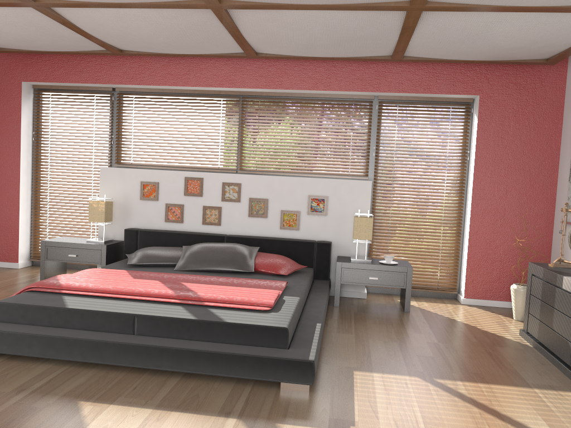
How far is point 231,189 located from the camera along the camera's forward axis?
517 centimetres

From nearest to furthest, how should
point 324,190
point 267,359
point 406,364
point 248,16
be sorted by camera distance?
1. point 267,359
2. point 406,364
3. point 248,16
4. point 324,190

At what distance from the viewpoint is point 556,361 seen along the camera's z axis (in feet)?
10.9

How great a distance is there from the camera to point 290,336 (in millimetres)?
2936

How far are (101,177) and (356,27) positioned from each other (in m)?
3.16

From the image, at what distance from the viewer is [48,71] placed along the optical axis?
5.45 metres

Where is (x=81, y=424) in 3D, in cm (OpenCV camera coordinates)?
(-92, 95, 223)

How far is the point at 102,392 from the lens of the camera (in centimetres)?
257

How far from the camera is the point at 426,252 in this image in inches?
205

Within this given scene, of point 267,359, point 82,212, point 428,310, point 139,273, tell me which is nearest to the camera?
point 267,359

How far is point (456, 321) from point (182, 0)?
3.43 meters

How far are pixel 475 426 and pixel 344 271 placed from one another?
7.55 ft

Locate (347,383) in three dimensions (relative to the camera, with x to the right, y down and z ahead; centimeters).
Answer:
(36, 98, 285)

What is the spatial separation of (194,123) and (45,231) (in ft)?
7.11

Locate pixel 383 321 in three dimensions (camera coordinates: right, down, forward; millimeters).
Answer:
(841, 917, 4227)

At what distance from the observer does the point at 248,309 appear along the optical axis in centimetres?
319

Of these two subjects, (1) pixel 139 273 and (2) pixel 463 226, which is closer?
(1) pixel 139 273

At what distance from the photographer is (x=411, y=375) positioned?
119 inches

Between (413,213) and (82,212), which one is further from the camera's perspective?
(82,212)

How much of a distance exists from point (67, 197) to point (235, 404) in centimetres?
407

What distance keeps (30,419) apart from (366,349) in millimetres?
2109

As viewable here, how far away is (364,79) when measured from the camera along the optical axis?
5.03 m

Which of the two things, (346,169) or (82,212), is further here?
(82,212)
